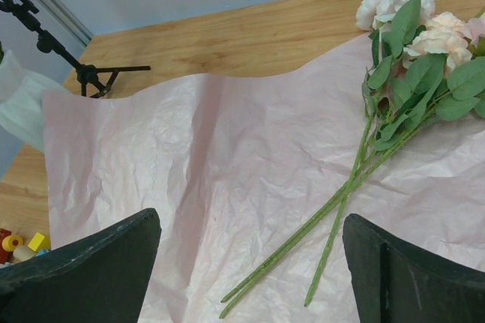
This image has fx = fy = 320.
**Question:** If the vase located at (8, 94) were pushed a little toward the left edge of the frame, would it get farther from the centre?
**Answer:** yes

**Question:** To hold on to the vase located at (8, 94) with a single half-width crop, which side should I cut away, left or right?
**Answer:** right

